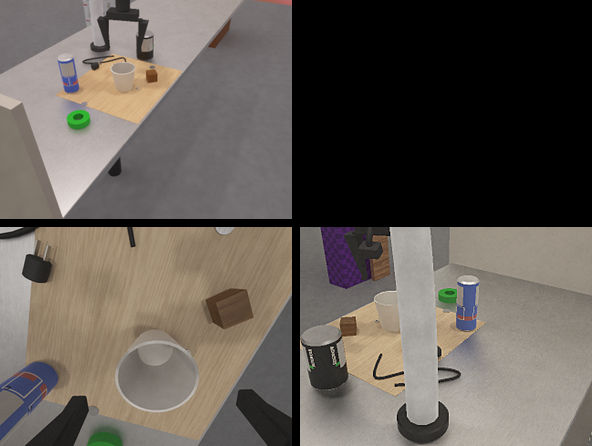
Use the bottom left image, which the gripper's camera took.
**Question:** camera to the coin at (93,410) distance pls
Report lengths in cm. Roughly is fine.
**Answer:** 28 cm

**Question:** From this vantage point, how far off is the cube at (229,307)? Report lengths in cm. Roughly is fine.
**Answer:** 18 cm

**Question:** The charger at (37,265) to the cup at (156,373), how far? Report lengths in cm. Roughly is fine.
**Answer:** 20 cm

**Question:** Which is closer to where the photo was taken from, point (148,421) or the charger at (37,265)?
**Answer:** the charger at (37,265)

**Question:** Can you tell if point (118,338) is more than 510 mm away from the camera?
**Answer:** no

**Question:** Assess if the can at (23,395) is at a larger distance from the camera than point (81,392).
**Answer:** no

